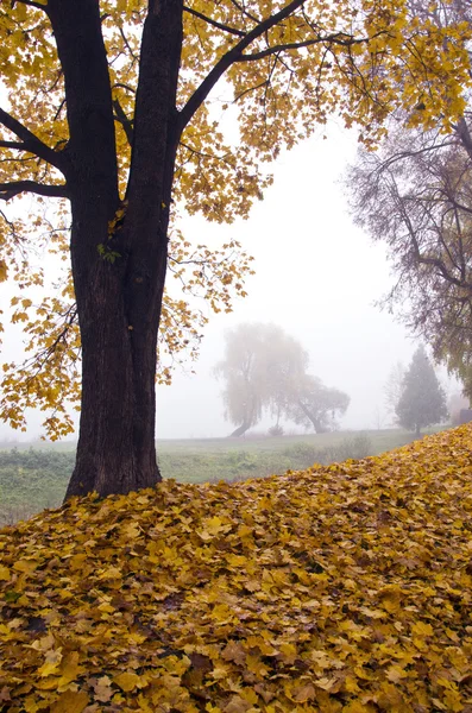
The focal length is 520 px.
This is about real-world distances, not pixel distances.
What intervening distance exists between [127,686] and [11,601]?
4.07 feet

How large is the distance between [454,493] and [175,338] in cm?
455

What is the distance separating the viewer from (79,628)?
9.11ft

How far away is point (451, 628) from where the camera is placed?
336cm

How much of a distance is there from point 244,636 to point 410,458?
5.80 m

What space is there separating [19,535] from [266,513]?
2.12m

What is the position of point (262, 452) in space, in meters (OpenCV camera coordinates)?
(1.33, 4.87, 26.28)

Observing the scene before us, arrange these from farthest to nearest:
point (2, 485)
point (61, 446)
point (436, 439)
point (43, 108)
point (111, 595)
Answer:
point (61, 446), point (2, 485), point (436, 439), point (43, 108), point (111, 595)

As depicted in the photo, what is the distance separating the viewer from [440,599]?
142 inches

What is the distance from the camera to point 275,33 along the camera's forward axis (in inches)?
260

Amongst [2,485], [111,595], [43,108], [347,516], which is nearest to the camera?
[111,595]

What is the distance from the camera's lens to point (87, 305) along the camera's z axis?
5.04 metres

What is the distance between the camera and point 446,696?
8.46 ft

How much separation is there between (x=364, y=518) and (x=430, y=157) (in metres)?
13.3

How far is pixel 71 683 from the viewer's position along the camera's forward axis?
2.28 metres

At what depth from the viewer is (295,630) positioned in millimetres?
2918

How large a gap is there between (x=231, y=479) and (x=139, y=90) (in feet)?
47.3

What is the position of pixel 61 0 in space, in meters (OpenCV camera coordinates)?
(-1.69, -3.44, 4.99)

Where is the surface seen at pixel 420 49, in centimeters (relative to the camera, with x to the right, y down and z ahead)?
(204, -341, 572)

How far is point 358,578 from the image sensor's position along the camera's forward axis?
3.74 meters

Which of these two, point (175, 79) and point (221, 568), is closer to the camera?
point (221, 568)

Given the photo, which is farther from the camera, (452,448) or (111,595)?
(452,448)

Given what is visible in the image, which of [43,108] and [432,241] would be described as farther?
[432,241]
